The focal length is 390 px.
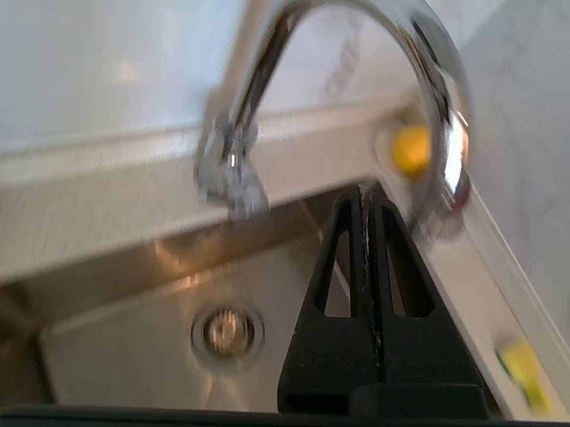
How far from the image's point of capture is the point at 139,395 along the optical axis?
1.849 ft

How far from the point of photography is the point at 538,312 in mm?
551

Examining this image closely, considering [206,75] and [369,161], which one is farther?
[369,161]

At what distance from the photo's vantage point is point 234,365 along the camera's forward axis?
62.3cm

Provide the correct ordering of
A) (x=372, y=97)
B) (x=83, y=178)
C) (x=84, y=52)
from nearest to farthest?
(x=84, y=52) → (x=83, y=178) → (x=372, y=97)

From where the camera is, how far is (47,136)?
37.8 cm

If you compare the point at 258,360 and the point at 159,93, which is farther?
the point at 258,360

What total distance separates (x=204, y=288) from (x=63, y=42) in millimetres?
439

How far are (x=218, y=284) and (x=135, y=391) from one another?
196mm

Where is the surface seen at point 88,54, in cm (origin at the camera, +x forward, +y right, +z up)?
(32.0, -15.2, 12.5)

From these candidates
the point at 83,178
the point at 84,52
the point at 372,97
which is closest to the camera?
the point at 84,52

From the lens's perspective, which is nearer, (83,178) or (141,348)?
(83,178)

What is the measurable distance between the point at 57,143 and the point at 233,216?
20.1 cm

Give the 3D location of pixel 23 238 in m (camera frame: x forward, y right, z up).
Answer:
(0.402, -0.253, -0.025)

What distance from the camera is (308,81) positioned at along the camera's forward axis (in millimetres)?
479

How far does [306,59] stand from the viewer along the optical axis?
0.440 meters

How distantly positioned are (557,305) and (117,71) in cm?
63.1

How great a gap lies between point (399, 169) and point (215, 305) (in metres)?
0.379

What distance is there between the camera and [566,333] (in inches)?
20.85

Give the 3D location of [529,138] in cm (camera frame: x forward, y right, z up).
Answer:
(51.1, 34.3, 10.6)

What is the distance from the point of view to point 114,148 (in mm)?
428

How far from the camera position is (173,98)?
15.87 inches

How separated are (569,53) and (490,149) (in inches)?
6.41
